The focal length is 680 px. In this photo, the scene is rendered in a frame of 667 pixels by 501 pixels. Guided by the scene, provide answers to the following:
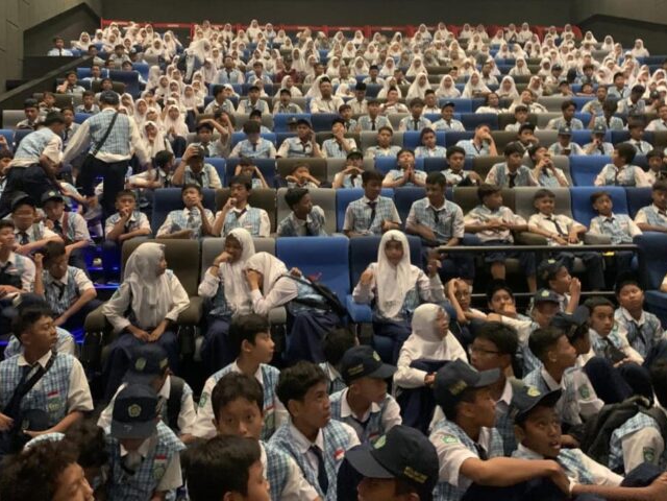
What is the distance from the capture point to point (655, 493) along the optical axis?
231 centimetres

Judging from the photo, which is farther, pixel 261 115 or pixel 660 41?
pixel 660 41

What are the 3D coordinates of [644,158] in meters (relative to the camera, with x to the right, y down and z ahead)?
(3.41, -1.01, 7.47)

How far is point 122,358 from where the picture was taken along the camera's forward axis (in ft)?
12.8

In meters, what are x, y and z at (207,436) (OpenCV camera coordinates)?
(-0.56, 0.83, 3.03)

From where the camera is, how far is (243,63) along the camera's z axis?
1364 cm

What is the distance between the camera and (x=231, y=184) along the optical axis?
5913mm

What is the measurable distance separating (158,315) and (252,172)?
2.77 metres

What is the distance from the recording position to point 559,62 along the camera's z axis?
47.2 feet

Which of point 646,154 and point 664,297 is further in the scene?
point 646,154

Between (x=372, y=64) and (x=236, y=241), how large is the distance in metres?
10.1

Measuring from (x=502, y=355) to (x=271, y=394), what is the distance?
3.84 feet

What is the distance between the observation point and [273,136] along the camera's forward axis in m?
8.38

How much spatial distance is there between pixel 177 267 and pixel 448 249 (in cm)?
200

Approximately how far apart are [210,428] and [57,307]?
2.14 meters

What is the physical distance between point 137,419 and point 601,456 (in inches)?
75.9

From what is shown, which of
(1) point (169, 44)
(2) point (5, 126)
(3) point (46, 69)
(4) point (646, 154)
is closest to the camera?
(4) point (646, 154)

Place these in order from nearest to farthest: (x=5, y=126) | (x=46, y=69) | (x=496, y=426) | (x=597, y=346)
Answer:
(x=496, y=426)
(x=597, y=346)
(x=5, y=126)
(x=46, y=69)

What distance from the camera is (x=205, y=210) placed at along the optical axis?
19.3 feet

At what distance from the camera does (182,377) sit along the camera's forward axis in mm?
4369

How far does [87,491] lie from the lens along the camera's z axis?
5.98 ft

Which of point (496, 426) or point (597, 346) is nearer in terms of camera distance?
point (496, 426)

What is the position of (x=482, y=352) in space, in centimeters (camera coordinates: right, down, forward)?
(74, 50, 337)
